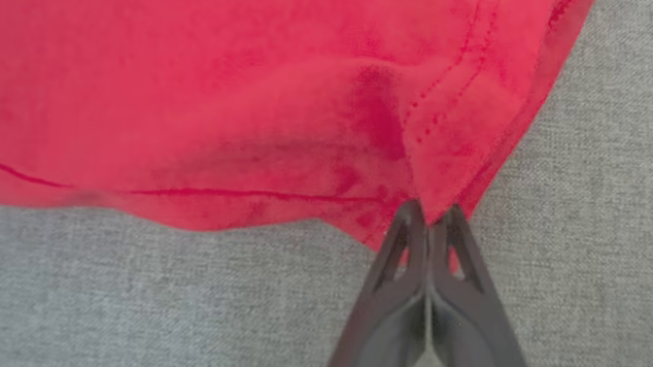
the surface at (618, 242) camera range = 118 mm
the surface at (618, 242) to the surface at (319, 343) straight line = 79 mm
the surface at (622, 288) camera distance = 117 mm
camera-to-surface at (176, 336) distance = 137 mm
the surface at (81, 329) distance from viewpoint = 142 mm
